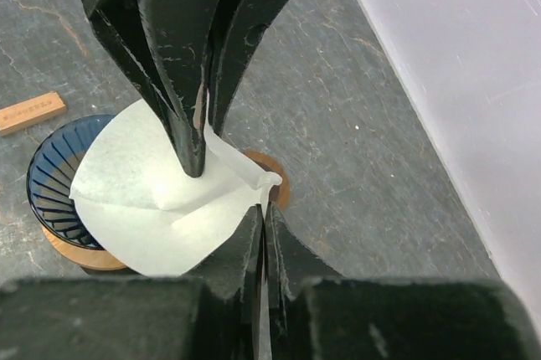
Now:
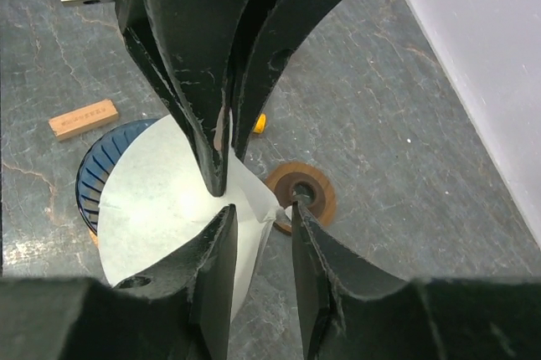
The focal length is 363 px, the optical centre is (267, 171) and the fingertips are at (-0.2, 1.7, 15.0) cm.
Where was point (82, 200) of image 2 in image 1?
[34, 197]
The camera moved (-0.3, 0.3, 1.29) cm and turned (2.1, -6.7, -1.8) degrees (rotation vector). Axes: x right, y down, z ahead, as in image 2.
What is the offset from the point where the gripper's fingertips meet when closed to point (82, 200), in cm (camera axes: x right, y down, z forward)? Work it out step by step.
Same point in image 1: (34, 197)
Lens distortion: small
Corrected for the turn = (34, 197) rotated by (-2.1, 6.7, 1.8) degrees = (89, 202)
Disparity in x = 89 - 82 = 7 px, too small to triangulate
Depth ≈ 21.8 cm
Right of the camera = (x - centre x) * depth / focal length = (82 - 267) * 21.8 / 363 = -11.1 cm
Down from the camera = (y - centre y) * depth / focal length = (200 - 171) * 21.8 / 363 = 1.7 cm
From the fingertips = (right, down, depth) - fingertips = (-11.1, 1.7, 21.8) - (-0.2, 1.7, 15.0) = (-10.9, 0.0, 6.8) cm
Between the fingers? no
